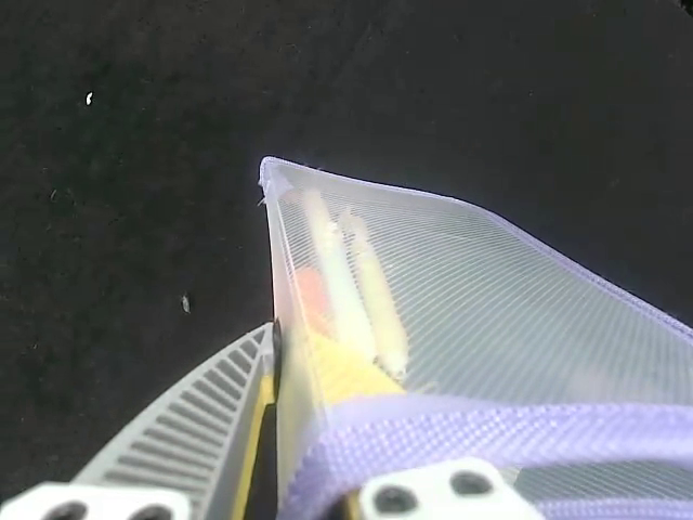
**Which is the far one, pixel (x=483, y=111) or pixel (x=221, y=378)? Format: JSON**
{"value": "pixel (x=483, y=111)"}

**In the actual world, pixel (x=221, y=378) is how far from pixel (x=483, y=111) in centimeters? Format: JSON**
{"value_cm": 22.9}

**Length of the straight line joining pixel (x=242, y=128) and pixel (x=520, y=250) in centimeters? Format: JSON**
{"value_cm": 15.7}

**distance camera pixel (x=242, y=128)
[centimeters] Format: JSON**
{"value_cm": 25.7}

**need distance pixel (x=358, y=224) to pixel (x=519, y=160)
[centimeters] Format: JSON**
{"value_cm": 11.4}

